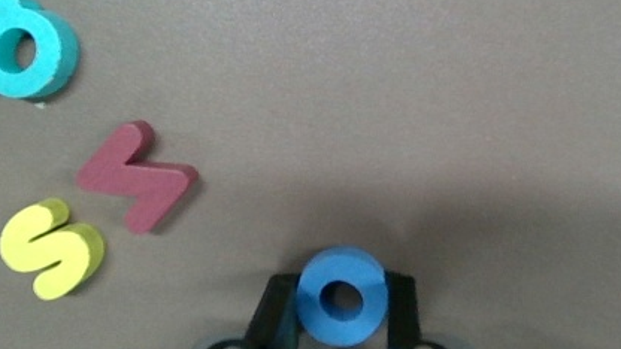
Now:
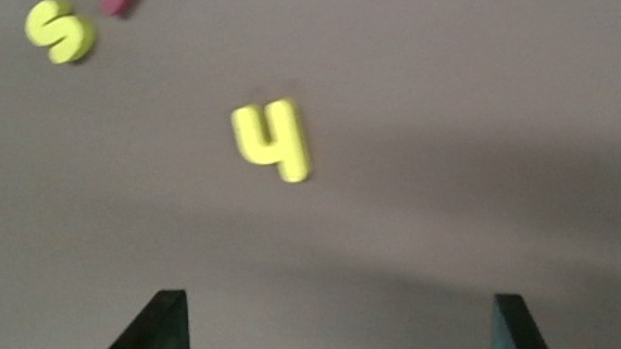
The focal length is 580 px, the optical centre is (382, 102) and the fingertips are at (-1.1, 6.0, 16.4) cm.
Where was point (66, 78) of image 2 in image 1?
[57, 318]
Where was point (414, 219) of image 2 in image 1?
out of view
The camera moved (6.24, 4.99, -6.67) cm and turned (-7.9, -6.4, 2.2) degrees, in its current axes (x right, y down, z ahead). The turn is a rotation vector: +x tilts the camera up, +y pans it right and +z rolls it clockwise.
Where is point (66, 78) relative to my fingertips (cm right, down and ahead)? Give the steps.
Match in image 1: (57, 318)
Lens distortion: small
Corrected for the turn = (57, 318) rotated by (7.9, 6.4, -2.2) degrees = (154, 232)
Shift in y = 232 - 78 = 154 px
Pixels from centre = 232 - 102 = 130 px
Depth = (focal length × move down - pixels from centre × move ahead) / shift = (580 × 4.99 - 130 × (-6.67)) / 154 = (2894.2 - (-867.1)) / 154 = 3761.3 / 154 = 24.4 cm
Right of the camera ≈ -13.5 cm
Down from the camera ≈ -1.0 cm
From the fingertips = (right, down, depth) - fingertips = (-13.5, -1.0, 24.4) - (-1.1, 6.0, 16.4) = (-12.4, -7.0, 8.0) cm
Is that point where the fingertips would close? no
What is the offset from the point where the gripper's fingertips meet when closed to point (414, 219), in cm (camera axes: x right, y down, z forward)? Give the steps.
Match in image 1: out of view, so can't triangulate
Depth ≈ 23.6 cm
Right of the camera = (x - centre x) × depth / focal length = (414 - 382) × 23.6 / 580 = 1.3 cm
Down from the camera = (y - centre y) × depth / focal length = (219 - 102) × 23.6 / 580 = 4.8 cm
From the fingertips = (right, down, depth) - fingertips = (1.3, 4.8, 23.6) - (-1.1, 6.0, 16.4) = (2.4, -1.2, 7.2) cm
Is that point where the fingertips would close? no
